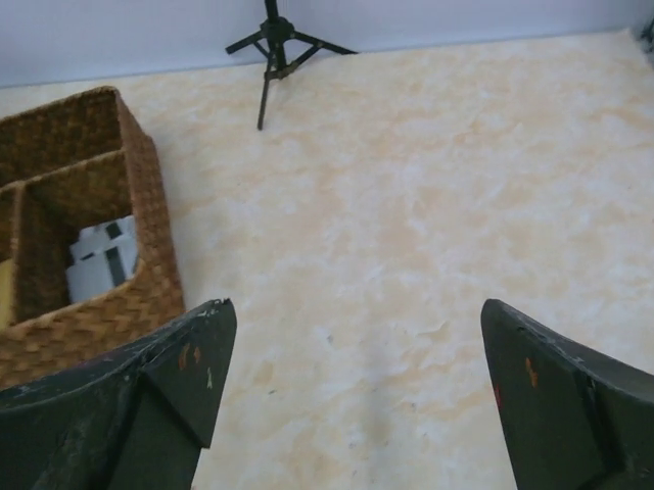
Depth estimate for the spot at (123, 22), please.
0.590 metres
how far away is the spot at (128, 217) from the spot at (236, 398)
0.221 metres
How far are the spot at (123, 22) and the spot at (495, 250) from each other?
0.544 metres
